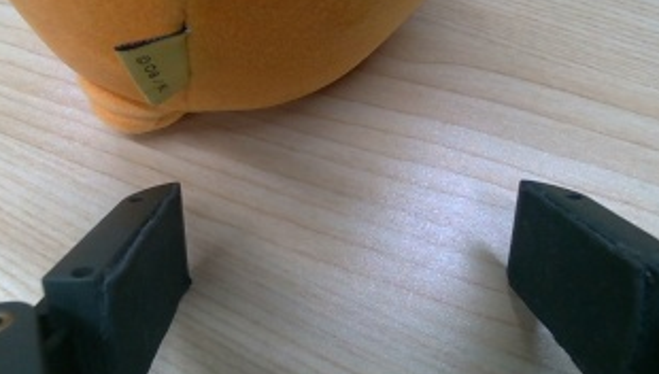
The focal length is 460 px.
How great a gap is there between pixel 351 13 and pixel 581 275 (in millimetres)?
58

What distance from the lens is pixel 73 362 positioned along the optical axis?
0.196 feet

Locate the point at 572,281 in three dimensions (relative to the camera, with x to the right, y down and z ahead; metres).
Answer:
(0.039, 0.015, 0.076)

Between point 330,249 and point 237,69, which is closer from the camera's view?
point 237,69

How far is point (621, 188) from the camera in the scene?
12.5 cm

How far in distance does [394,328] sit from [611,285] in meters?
0.049

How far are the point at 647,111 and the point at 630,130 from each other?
0.033 feet

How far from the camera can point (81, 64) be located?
0.089 m

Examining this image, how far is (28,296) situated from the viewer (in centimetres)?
10.5

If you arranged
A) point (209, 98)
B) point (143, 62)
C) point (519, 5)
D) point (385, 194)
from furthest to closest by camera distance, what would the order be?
point (519, 5) > point (385, 194) > point (209, 98) > point (143, 62)

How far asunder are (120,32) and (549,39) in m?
0.132

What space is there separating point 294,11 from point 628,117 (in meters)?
0.110

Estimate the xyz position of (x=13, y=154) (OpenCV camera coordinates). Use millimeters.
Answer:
(-87, -9, 123)

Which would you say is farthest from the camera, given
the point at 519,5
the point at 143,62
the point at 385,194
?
the point at 519,5

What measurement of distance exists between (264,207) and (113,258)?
2.25 inches

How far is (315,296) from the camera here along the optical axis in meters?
0.108

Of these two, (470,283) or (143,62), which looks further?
(470,283)

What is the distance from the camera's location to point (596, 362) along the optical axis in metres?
0.072

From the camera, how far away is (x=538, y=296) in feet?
0.280

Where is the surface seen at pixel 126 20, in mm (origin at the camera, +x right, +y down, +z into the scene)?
(-33, -27, 72)

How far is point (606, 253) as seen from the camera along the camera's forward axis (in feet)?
0.224

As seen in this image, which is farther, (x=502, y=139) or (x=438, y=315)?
(x=502, y=139)

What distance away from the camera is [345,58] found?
101 millimetres
